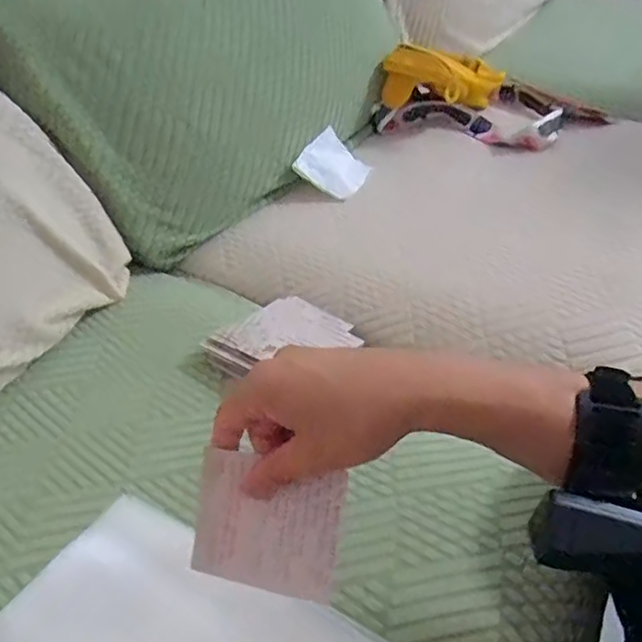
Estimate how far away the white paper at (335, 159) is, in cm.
78.9
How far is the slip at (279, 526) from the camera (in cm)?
37.8
